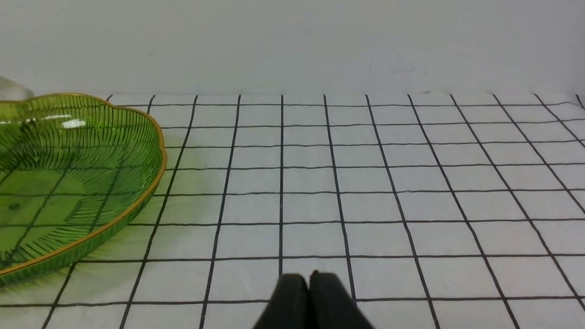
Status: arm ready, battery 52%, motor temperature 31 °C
What's the z-distance of pixel column 253, row 284 from the camera, in centimetres? A rough figure will do.
Answer: 34 cm
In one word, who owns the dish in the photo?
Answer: Can't tell
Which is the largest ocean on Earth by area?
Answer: The Pacific Ocean
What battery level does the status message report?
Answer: 52%
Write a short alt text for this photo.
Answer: Green dish on a white gridded surface
In this picture, how far from the camera is pixel column 385, row 321, in centimetres? A rough figure will do.
Answer: 31 cm
Need depth of the plate seen at column 27, row 182 from the camera. In centimetres, please. A rough figure will do.
Answer: 44 cm
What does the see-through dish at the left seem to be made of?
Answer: Glass or clear plastic
